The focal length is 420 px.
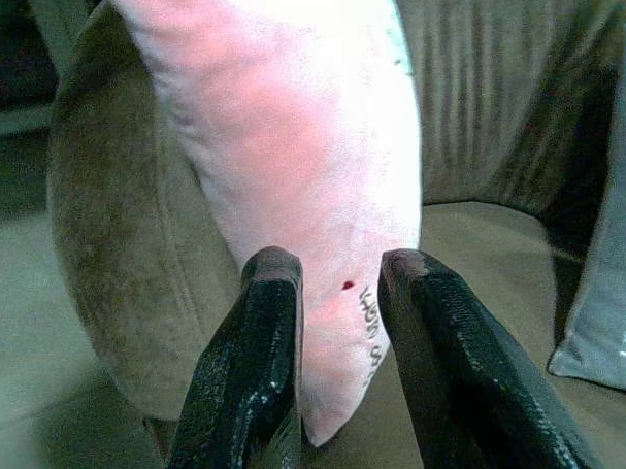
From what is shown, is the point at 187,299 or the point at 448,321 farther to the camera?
the point at 187,299

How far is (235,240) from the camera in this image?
287 millimetres

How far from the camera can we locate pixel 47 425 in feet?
2.687

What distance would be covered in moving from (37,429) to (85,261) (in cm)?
74.3

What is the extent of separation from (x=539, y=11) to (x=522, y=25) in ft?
0.089

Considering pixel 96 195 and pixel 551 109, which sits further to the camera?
pixel 551 109

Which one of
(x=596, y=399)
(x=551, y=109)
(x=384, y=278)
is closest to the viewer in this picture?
(x=384, y=278)

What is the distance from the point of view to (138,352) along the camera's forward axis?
0.313 metres

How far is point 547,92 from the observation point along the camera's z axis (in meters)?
0.580

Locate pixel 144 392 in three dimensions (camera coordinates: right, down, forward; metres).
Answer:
(-0.136, 0.128, 0.338)

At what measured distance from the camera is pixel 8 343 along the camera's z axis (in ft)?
2.836

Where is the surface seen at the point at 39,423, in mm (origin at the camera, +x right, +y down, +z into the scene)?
(-537, 371, 819)

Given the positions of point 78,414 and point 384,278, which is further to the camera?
point 78,414

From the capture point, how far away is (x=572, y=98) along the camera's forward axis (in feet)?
1.882

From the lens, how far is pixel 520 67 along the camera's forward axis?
565 mm

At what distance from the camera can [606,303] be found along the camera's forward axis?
453mm

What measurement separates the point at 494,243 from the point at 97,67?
0.555 m

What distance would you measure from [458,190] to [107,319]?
542 millimetres

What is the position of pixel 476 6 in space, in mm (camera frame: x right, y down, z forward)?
(207, -288, 527)

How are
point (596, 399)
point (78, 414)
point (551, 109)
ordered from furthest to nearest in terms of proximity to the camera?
point (78, 414), point (551, 109), point (596, 399)

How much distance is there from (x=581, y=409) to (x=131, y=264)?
1.544 ft

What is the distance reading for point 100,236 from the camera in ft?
0.957
